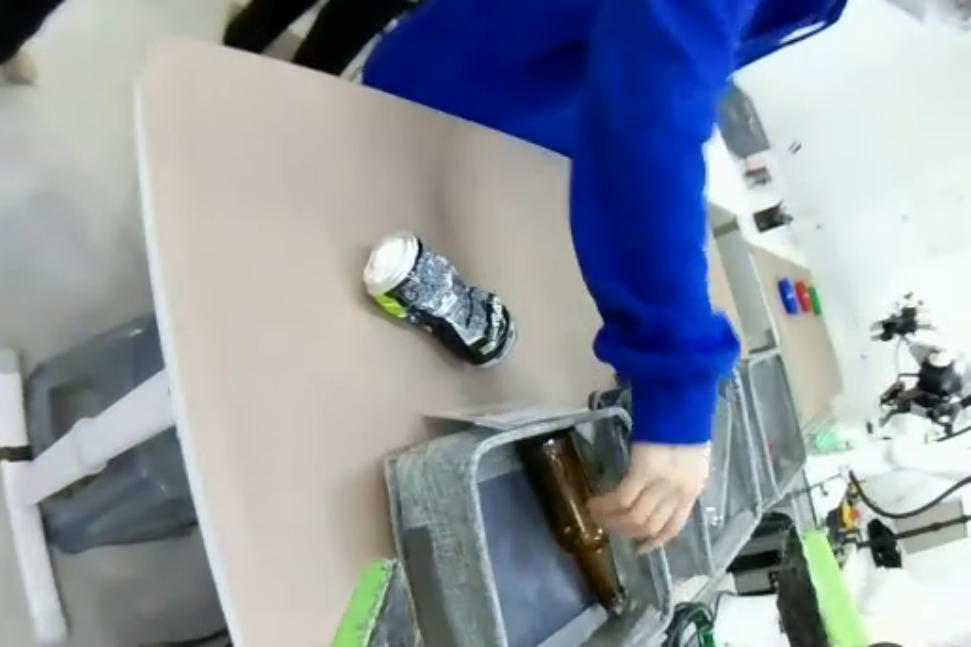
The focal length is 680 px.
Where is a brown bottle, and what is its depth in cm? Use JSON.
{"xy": [551, 457], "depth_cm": 58.1}
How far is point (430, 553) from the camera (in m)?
0.459
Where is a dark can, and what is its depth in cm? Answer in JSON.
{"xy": [413, 282], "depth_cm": 49.8}
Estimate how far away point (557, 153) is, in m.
0.850
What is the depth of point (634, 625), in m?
0.597
